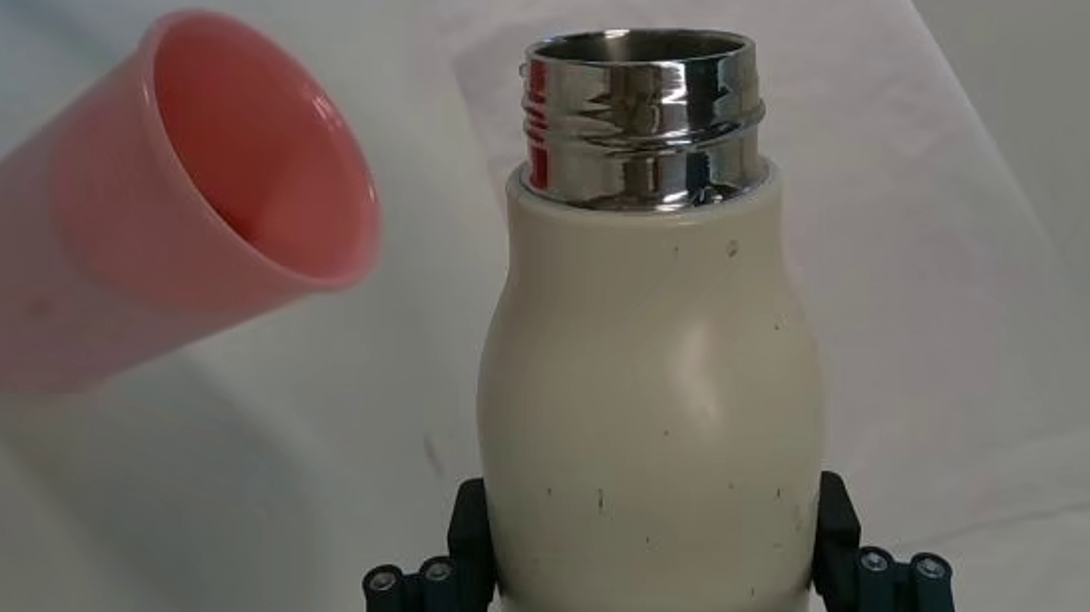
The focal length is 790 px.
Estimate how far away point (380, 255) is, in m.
0.359
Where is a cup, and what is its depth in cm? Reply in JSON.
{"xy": [219, 225], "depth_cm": 14.3}
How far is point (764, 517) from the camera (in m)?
0.141
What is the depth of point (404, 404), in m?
0.323
